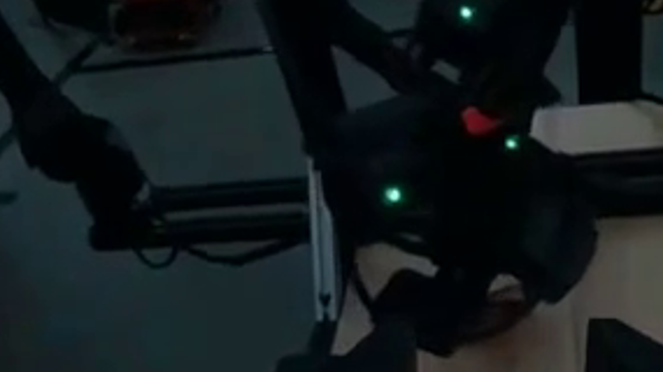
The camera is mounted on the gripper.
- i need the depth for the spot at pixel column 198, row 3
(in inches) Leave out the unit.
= 130.3
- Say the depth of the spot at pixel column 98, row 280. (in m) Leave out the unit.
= 2.157
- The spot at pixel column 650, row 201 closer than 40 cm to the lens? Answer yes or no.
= No.
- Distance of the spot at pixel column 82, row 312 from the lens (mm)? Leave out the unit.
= 2062
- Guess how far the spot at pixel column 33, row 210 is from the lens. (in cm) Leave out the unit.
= 253.6
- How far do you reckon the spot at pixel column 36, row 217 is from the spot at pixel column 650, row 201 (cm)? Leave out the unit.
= 219.5
